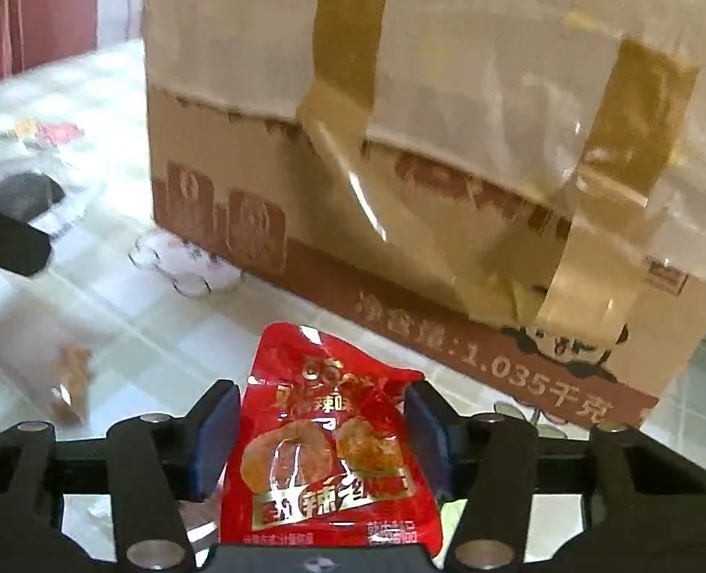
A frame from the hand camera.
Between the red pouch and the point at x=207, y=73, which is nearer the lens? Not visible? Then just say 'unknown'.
Should be the red pouch.
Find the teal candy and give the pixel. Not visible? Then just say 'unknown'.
unknown
